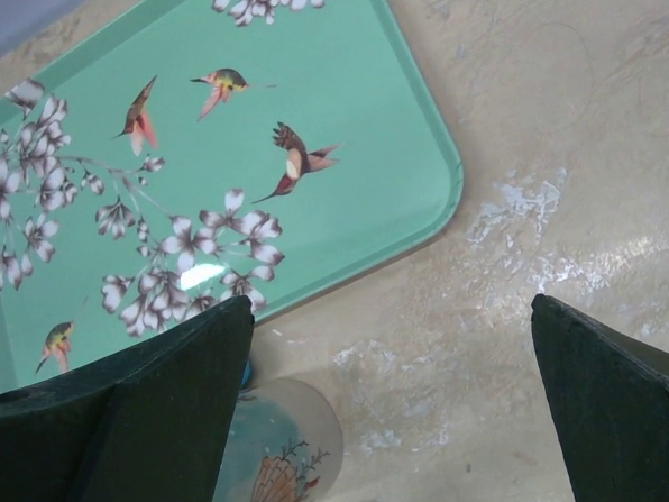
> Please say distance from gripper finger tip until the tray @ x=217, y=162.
Around 30.2 cm.
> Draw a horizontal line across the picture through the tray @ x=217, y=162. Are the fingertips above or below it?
Below.
